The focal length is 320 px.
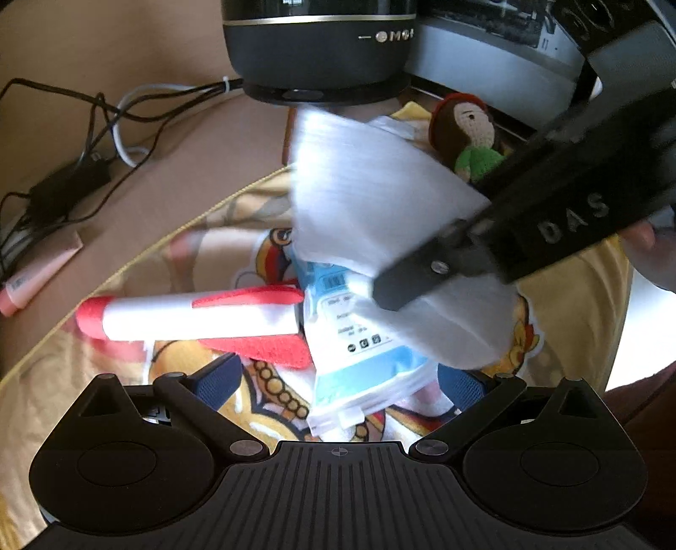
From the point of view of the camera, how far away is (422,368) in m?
0.149

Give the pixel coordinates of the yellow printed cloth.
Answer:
(85, 380)

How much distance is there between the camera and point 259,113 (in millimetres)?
362

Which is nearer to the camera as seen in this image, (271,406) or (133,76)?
(271,406)

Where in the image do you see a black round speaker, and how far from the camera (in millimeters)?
[320, 46], 211 millimeters

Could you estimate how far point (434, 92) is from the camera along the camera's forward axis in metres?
0.364

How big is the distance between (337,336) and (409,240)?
57mm

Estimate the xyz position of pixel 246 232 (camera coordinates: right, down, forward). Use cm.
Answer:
(-7.0, -3.6, 23.3)

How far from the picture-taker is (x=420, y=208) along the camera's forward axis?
4.81 inches

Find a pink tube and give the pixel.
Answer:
(37,275)

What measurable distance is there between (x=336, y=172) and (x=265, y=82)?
0.199 meters

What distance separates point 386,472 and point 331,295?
0.351 ft

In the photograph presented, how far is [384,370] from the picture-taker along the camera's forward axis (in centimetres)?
14.7

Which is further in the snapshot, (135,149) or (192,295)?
(135,149)

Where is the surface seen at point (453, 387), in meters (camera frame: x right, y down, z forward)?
(0.048, 0.045, 0.120)

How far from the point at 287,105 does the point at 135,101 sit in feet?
0.537

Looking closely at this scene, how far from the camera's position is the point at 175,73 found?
0.309m

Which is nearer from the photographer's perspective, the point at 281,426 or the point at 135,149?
the point at 281,426

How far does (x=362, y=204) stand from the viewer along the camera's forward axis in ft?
0.428

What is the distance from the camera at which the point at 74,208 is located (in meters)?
0.267

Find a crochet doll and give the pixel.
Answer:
[464, 130]
